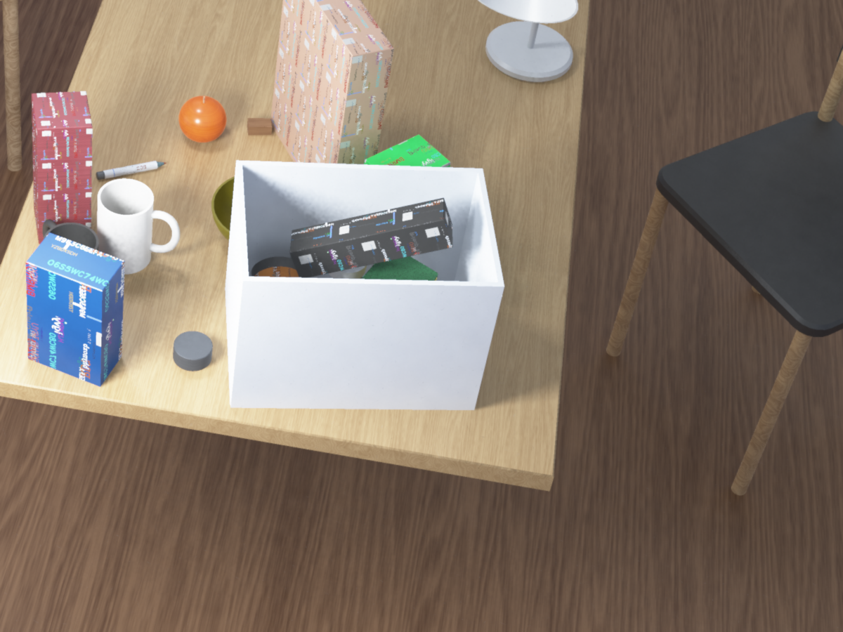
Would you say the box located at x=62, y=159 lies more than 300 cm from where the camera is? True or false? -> False.
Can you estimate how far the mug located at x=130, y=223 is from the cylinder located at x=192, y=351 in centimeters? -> Approximately 18 cm.
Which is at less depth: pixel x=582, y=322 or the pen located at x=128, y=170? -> The pen located at x=128, y=170.
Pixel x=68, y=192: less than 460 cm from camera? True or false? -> True.
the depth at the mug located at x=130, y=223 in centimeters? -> Approximately 230 cm.
